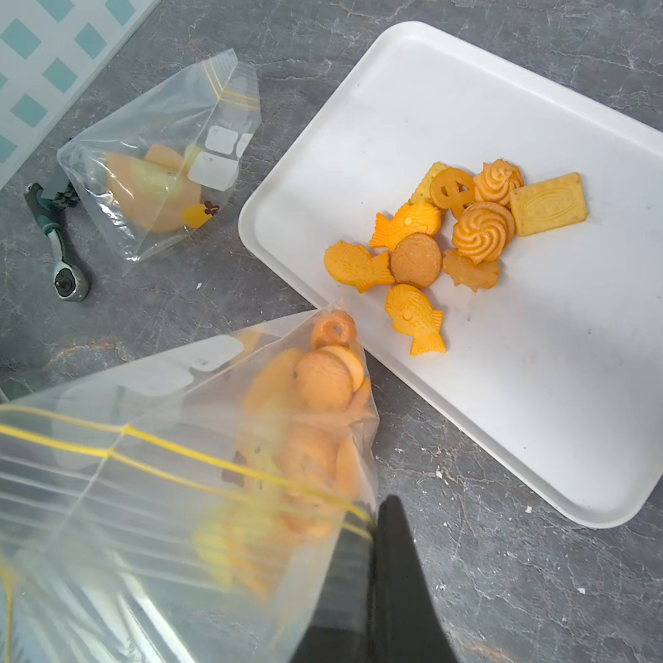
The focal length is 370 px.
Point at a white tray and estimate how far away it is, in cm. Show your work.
Pixel: (578, 374)
Endpoints: (419, 393), (602, 105)
Apparent size = √((602 - 419)² + (393 - 105)²) = 341 px
Physical size ≈ 27.6 cm
Distance = focal length · physical size / apparent size = 370 · 27.6 / 341 = 29.9 cm
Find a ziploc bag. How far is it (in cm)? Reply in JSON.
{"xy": [151, 167], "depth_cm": 31.2}
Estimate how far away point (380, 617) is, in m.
0.065
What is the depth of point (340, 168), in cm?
35.7
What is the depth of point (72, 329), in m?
0.374
